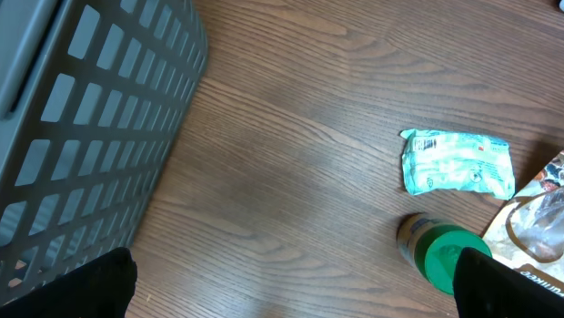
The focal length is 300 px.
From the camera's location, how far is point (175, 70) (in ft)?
0.89

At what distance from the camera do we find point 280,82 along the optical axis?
37.9 centimetres

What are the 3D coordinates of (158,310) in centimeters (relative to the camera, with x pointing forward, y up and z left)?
(40.0, -20.7, 16.9)

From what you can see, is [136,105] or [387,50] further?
[387,50]

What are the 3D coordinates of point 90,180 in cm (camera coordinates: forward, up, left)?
(20.9, -1.6, 13.7)

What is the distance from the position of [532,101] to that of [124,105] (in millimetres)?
447

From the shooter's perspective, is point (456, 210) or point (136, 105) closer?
point (136, 105)

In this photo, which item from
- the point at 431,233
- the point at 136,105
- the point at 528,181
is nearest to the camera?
the point at 136,105

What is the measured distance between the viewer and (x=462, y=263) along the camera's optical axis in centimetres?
9.1

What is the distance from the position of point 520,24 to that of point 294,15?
0.28 m

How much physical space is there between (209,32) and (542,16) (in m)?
0.41

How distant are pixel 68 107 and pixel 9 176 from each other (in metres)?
0.04

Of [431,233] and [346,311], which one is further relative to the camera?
[346,311]

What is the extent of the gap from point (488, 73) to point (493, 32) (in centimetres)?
5.0

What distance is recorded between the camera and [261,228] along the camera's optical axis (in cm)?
38.6

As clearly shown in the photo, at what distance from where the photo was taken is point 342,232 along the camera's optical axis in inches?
14.91

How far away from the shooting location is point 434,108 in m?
0.37

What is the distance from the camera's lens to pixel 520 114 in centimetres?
36.1

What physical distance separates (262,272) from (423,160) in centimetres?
24.6

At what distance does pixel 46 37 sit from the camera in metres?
0.13

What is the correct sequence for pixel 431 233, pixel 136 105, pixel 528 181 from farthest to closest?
pixel 528 181, pixel 431 233, pixel 136 105

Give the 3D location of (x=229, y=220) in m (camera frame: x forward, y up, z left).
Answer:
(0.388, -0.080, 0.069)

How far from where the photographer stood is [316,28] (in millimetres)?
375
